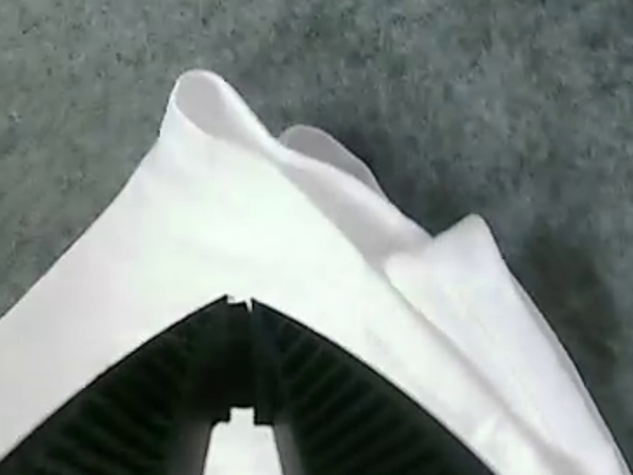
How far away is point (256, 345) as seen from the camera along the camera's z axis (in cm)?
12.9

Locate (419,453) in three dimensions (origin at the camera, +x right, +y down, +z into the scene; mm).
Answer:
(13, 27, 99)

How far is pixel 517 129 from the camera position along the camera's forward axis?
20.6 cm

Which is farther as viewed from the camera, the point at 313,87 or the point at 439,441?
the point at 313,87

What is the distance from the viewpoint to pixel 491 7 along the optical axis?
0.670 feet

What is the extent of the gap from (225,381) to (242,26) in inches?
5.19

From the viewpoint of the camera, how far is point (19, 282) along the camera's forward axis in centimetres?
26.1

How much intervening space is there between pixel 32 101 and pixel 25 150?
0.053 ft

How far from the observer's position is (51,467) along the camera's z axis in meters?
0.093

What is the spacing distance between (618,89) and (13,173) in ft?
0.609

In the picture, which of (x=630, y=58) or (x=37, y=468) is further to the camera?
(x=630, y=58)

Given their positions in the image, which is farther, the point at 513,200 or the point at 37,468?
the point at 513,200

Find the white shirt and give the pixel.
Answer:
(275, 223)

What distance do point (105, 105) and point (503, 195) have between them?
12.4 cm

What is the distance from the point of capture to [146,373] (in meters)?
0.113

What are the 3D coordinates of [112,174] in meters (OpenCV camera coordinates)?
(-0.064, -0.020, 0.246)

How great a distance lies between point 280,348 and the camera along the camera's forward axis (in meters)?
0.126

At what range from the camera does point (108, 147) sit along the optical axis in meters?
0.245
